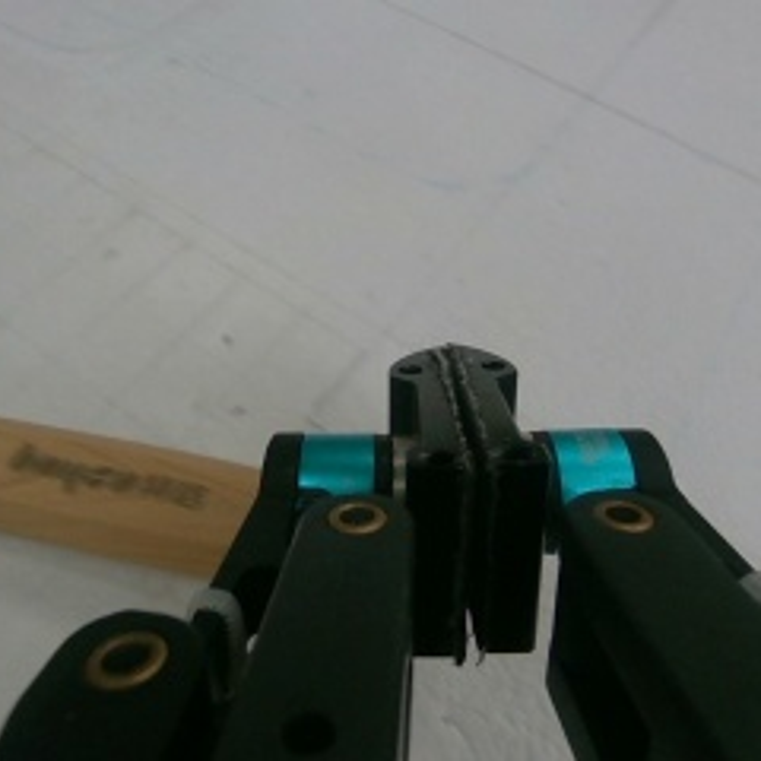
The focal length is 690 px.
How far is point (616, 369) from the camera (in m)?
0.17
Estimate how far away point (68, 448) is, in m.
0.13
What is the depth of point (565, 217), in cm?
19.2
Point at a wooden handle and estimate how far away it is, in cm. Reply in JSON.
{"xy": [125, 499], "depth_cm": 12.6}
